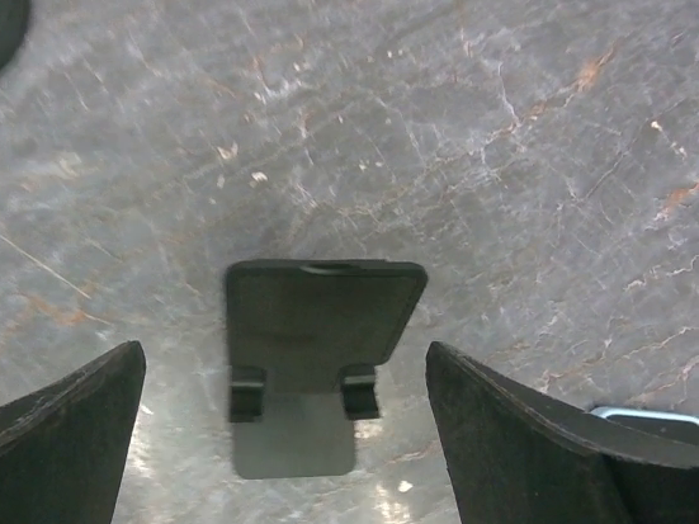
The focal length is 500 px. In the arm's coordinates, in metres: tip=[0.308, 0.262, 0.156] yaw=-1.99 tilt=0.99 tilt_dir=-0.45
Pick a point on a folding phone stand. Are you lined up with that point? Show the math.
Folding phone stand: at (313, 325)
Going straight down, the gripper lands at: (279, 352)
Error right in the image ≈ 0.013 m
Error up in the image ≈ 0.010 m
Image right, in the arm's axes = (cos(yaw), sin(yaw)) = (cos(-1.99), sin(-1.99)) = (-0.407, -0.913)
Image up, in the arm's axes = (-sin(yaw), cos(yaw)) = (0.913, -0.407)
Move = error right · image right + error up · image up = 0.013 · (-0.407, -0.913) + 0.010 · (0.913, -0.407) = (0.004, -0.016) m
Goal = tip + move = (0.308, 0.262) + (0.004, -0.016) = (0.312, 0.246) m
Distance to move = √(0.004² + (-0.016)²) = 0.016 m
Lined up (within 0.02 m)? 0.016 < 0.02, so yes
